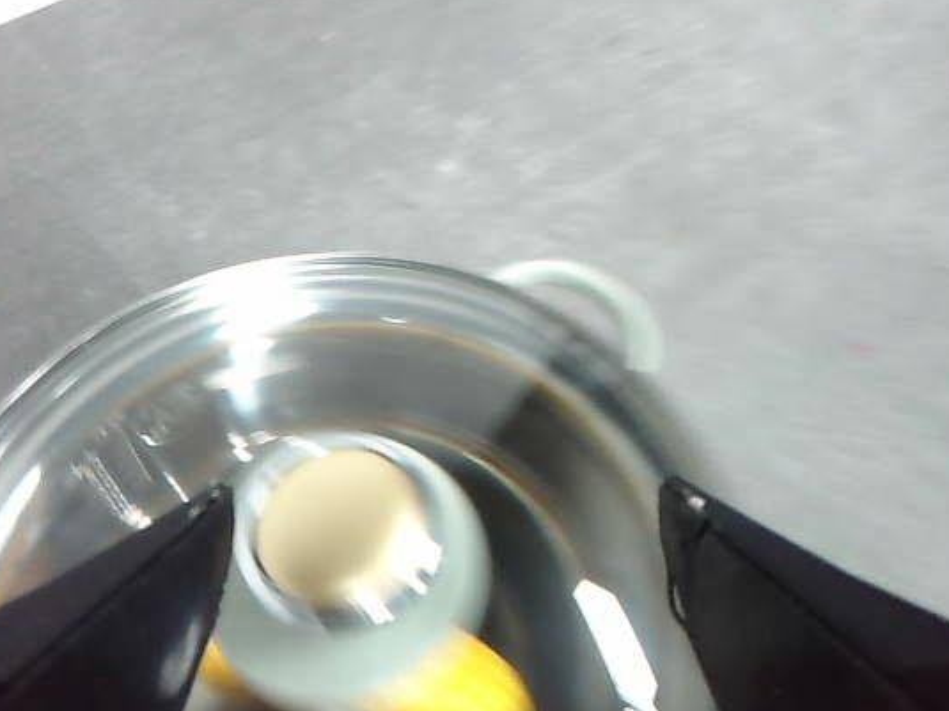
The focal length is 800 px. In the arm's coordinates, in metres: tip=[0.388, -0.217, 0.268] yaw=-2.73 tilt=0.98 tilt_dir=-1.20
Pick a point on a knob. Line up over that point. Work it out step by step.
Knob: pixel (348, 566)
Going straight down, the gripper lands at: (429, 645)
Offset right in the picture ≈ -0.019 m
Offset up in the picture ≈ 0.011 m
Picture right, in the arm's axes = (cos(yaw), sin(yaw)) = (cos(-2.73), sin(-2.73)) = (-0.916, -0.400)
Picture up, in the arm's axes = (-sin(yaw), cos(yaw)) = (0.400, -0.916)
Move = offset right × picture right + offset up × picture up = -0.019 × (-0.916, -0.400) + 0.011 × (0.400, -0.916) = (0.022, -0.002) m
New position = tip + move = (0.388, -0.217) + (0.022, -0.002) = (0.410, -0.219) m
Distance to move = √(0.022² + (-0.002)²) = 0.022 m
Lined up before the move (within 0.02 m)? 0.022 ≥ 0.02, so no
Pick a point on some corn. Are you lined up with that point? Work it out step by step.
Corn: pixel (462, 699)
Going straight down, the gripper lands at: (429, 645)
Offset right in the picture ≈ 0.014 m
Offset up in the picture ≈ 0.006 m, after correcting for the viewing angle (in raw pixels, the point is below the landing spot)
Picture right, in the arm's axes = (cos(yaw), sin(yaw)) = (cos(-2.73), sin(-2.73)) = (-0.916, -0.400)
Picture up, in the arm's axes = (-sin(yaw), cos(yaw)) = (0.400, -0.916)
Move = offset right × picture right + offset up × picture up = 0.014 × (-0.916, -0.400) + 0.006 × (0.400, -0.916) = (-0.010, -0.011) m
New position = tip + move = (0.388, -0.217) + (-0.010, -0.011) = (0.378, -0.228) m
Distance to move = √((-0.010)² + (-0.011)²) = 0.015 m
Lined up (within 0.02 m)? 0.015 < 0.02, so yes
